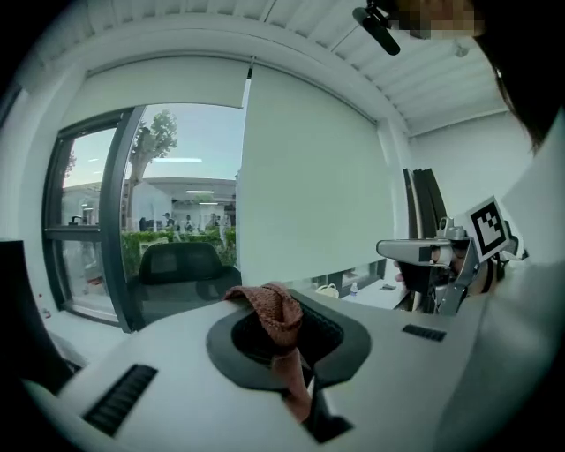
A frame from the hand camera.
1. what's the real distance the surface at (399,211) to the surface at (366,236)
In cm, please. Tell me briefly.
About 71.3 centimeters apart.
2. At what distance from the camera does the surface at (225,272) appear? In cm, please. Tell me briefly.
Close to 58.9 centimeters.
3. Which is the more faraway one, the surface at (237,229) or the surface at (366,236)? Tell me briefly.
The surface at (366,236), by depth.
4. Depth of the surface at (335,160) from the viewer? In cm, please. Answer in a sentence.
I'd estimate 100.1 centimeters.
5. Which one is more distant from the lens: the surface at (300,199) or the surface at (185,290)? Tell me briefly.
Farther: the surface at (300,199)
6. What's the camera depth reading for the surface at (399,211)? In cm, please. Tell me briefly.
131.7 centimeters from the camera.
